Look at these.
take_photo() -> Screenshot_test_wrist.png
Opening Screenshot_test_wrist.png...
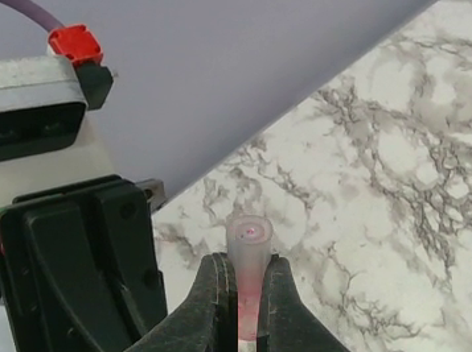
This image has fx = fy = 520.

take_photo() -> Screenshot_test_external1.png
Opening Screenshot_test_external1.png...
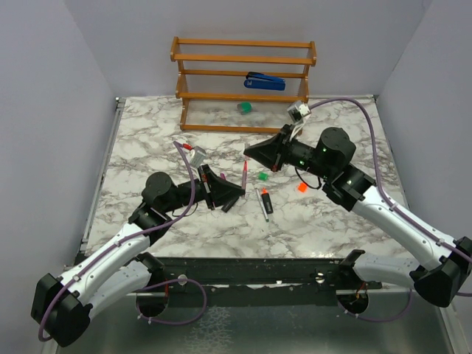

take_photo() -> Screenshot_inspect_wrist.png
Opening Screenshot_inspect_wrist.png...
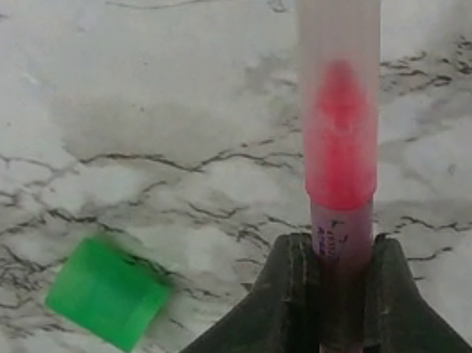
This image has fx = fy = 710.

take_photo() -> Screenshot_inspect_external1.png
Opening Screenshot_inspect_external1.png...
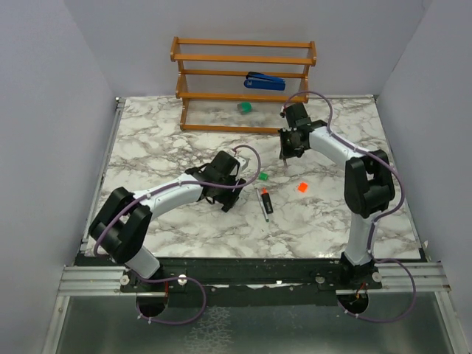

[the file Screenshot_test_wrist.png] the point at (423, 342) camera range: 46 centimeters.
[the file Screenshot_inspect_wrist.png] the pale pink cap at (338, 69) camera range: 10 centimeters.
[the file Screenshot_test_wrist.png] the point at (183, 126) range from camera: 77 centimeters.
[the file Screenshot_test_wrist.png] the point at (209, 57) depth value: 73 centimeters.
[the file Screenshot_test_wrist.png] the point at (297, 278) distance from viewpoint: 57 centimeters.
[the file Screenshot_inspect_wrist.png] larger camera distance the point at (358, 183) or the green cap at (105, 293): The green cap at (105, 293).
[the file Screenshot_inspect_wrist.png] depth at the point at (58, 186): 23 centimeters.
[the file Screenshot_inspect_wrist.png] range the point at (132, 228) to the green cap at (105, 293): 2 centimeters.
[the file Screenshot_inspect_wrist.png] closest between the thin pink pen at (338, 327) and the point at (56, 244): The thin pink pen at (338, 327).
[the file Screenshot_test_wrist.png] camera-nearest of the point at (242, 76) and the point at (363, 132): The point at (363, 132).
